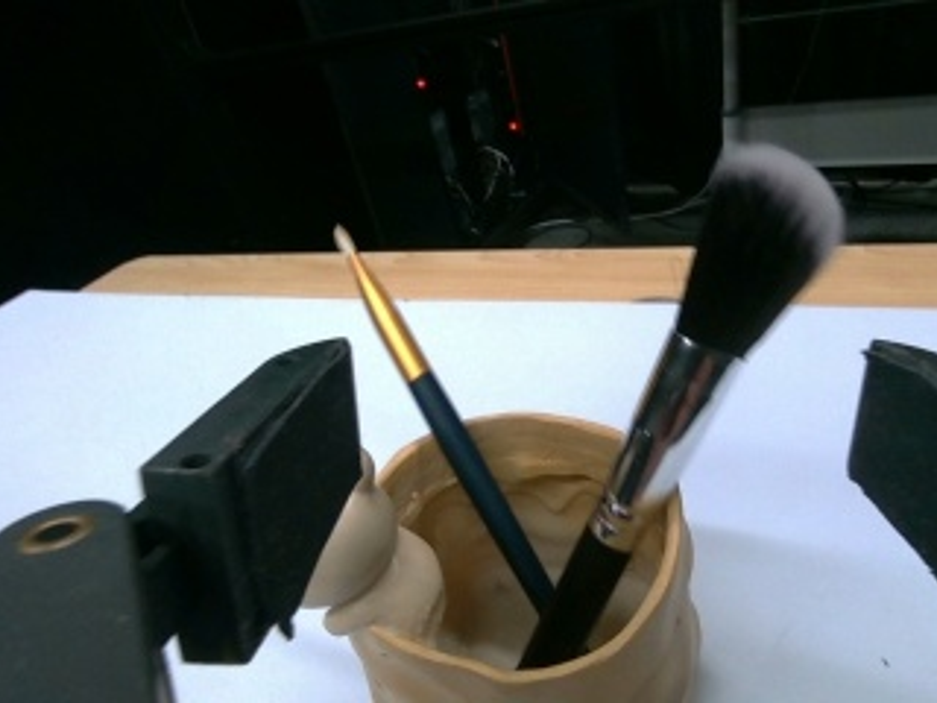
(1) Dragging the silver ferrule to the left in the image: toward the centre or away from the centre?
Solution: toward the centre
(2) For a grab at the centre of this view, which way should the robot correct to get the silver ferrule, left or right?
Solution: right
